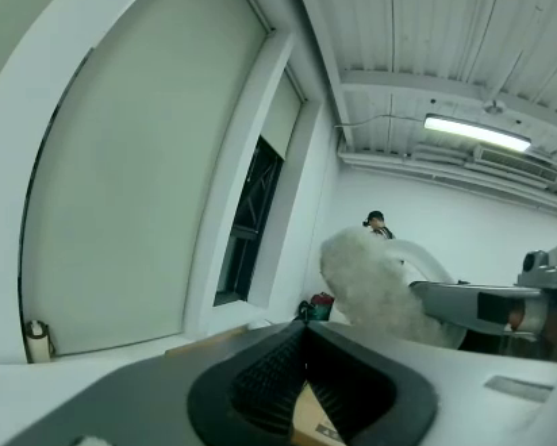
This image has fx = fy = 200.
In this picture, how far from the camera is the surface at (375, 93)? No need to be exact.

Estimated at 196 cm.

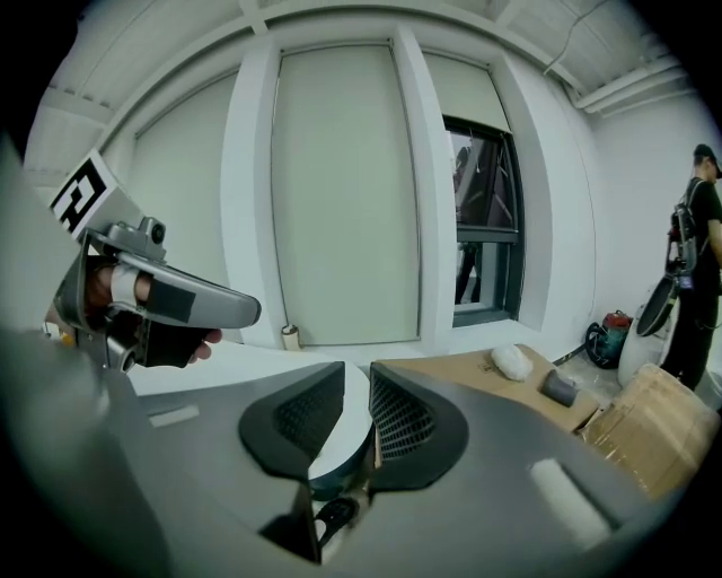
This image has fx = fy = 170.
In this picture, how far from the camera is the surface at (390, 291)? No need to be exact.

Estimated at 93 cm.

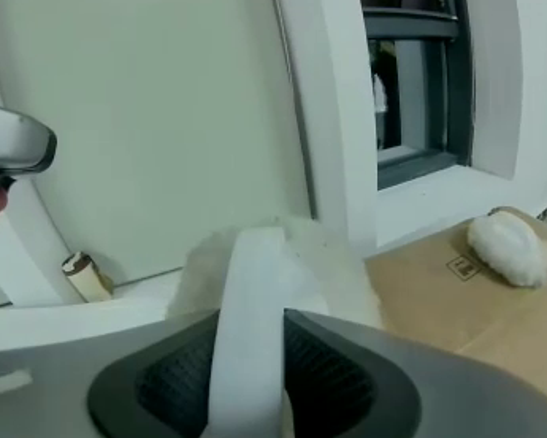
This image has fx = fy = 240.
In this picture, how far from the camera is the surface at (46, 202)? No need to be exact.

Estimated at 55 cm.

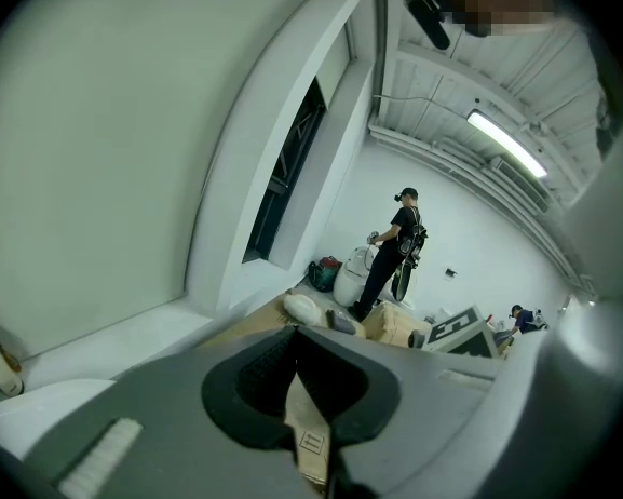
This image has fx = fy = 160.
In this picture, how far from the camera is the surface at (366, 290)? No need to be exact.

Estimated at 204 cm.

